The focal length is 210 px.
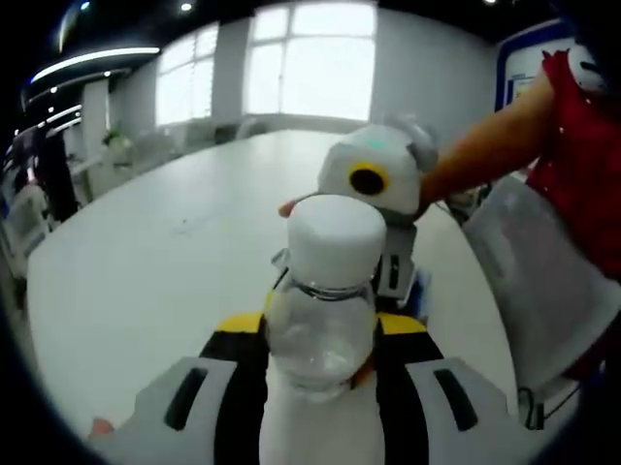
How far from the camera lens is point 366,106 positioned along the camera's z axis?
2.156 metres

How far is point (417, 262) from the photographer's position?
323mm

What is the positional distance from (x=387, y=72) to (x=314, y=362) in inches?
106.79

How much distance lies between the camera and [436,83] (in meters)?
1.708

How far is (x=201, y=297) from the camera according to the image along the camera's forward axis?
223 millimetres

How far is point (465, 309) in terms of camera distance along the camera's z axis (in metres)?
0.230

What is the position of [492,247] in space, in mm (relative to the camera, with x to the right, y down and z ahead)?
(370, 43, 322)

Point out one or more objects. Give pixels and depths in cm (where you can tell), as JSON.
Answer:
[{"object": "clear plastic bottle", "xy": [323, 320]}, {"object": "large white table", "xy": [155, 262], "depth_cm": 25.8}, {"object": "white cap", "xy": [336, 238], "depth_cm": 6.5}]

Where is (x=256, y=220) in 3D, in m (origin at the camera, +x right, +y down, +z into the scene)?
(-0.124, -0.014, 0.397)

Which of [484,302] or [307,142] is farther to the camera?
[307,142]

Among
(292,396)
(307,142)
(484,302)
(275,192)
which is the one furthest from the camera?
(307,142)

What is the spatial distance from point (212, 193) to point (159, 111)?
4.355 metres

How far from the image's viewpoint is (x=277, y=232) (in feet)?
1.207

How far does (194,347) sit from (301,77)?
287.1cm

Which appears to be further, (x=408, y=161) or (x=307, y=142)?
(x=307, y=142)

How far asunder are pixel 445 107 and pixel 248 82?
266.2cm

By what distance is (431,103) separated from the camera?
186.1 cm

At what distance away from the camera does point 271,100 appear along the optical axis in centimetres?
239.7
